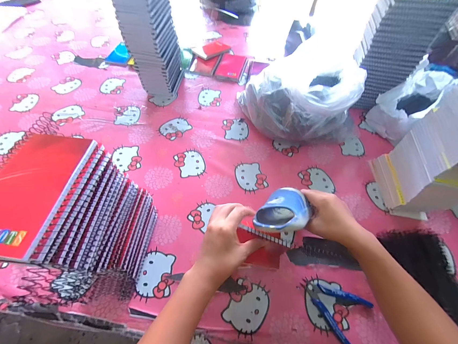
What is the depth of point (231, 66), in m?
0.734
